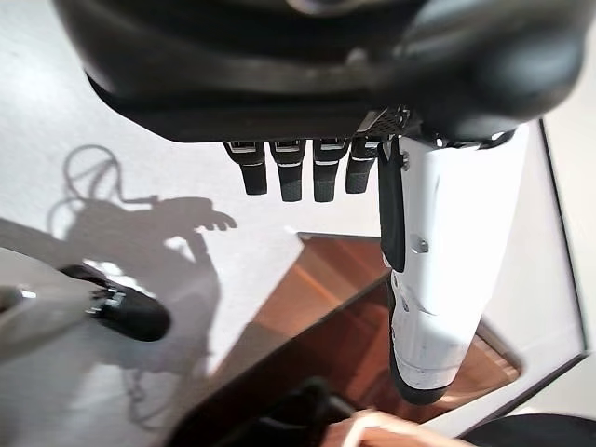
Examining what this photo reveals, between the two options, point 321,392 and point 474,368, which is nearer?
point 321,392

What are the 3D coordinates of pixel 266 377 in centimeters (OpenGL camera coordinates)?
(-5.4, -21.9, -41.5)

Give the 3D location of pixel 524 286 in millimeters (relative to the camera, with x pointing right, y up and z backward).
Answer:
(911, -281, -1253)

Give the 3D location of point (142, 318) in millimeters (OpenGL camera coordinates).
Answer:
(-247, -151, -458)

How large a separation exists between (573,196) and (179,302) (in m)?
1.911

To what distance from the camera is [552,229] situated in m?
1.493

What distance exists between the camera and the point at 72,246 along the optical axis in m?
0.460

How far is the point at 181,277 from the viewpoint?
20.88 inches

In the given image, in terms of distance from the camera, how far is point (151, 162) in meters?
0.537

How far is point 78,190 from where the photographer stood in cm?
47.6

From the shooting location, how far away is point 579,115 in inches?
59.38

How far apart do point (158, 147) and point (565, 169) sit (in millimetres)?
1910

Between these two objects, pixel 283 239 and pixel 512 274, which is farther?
pixel 512 274

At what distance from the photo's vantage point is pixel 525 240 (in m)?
1.332

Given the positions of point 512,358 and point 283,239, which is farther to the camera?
point 283,239

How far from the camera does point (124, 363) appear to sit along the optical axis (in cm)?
46.9

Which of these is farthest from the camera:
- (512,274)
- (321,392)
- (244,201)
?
(512,274)

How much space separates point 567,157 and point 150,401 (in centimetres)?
201.8

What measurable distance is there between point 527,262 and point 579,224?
50.6cm

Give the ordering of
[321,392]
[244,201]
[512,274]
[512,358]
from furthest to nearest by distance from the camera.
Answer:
[512,274]
[244,201]
[512,358]
[321,392]

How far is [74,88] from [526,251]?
1.619 metres

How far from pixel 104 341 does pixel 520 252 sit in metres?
1.476

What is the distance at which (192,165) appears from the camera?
0.572m
